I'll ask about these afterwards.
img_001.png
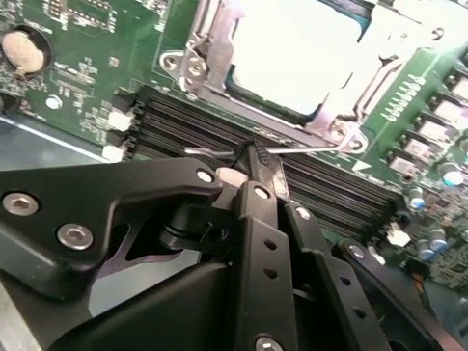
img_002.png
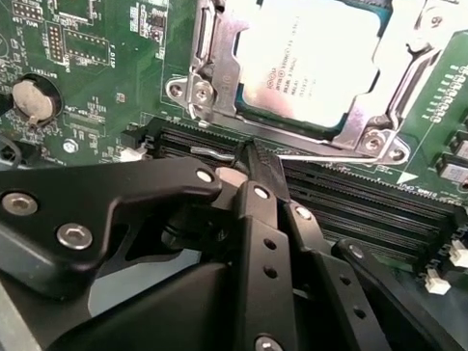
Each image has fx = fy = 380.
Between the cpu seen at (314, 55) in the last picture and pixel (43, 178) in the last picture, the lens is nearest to pixel (43, 178) in the last picture.
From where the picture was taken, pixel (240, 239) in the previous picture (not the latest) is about 94 mm away.
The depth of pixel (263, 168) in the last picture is 146 mm.
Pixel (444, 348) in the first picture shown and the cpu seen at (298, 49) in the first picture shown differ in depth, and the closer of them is pixel (444, 348) in the first picture shown.
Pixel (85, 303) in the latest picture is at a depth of 73 mm.
